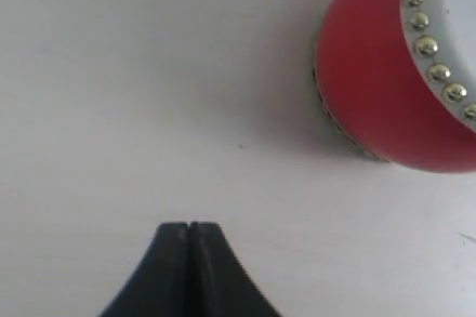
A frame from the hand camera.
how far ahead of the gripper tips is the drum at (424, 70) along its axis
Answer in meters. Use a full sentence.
Moving straight along its axis, the tool tip reaches the level of the drum at (424, 70) after 0.136 m.
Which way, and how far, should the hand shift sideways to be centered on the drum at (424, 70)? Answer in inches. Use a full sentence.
The left/right displacement of the drum at (424, 70) relative to the tool tip is 4.2 in to the right.
